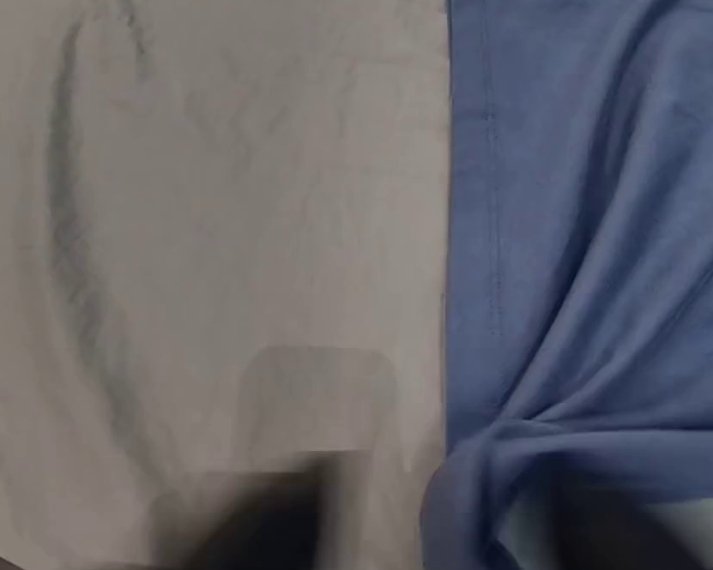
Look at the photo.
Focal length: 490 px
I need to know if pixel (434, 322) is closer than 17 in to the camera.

Yes

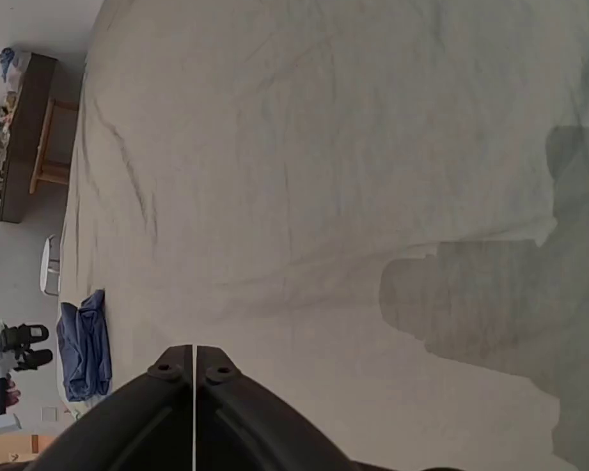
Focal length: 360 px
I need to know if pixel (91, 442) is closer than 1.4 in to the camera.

No

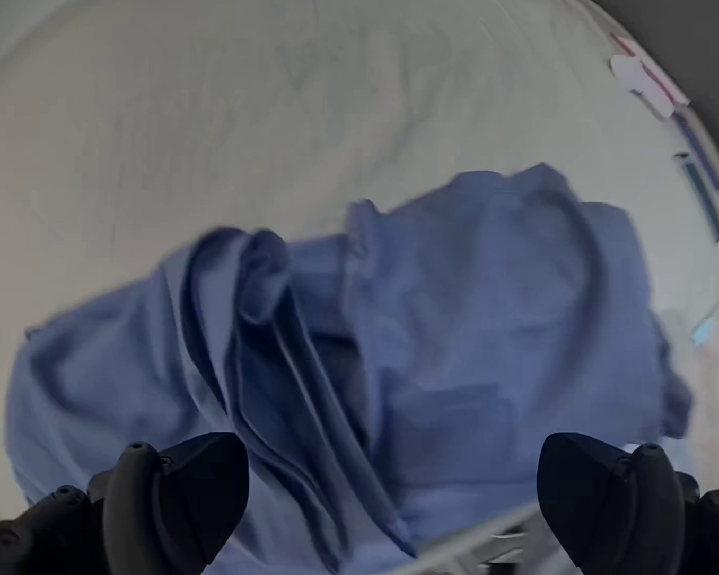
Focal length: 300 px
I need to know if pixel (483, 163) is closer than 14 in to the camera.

Yes

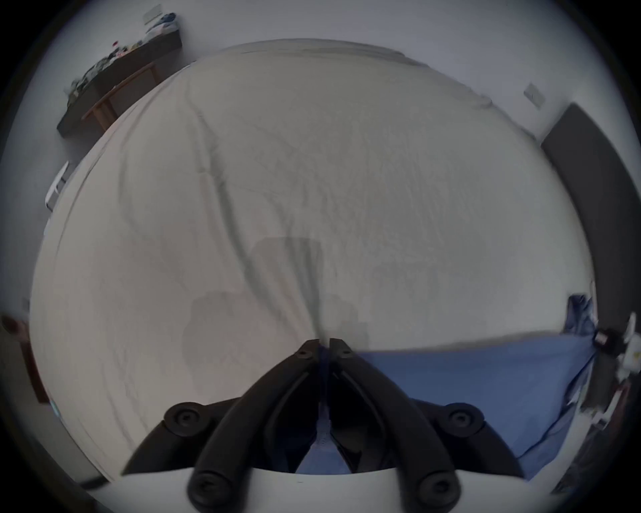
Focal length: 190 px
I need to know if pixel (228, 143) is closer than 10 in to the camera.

Yes

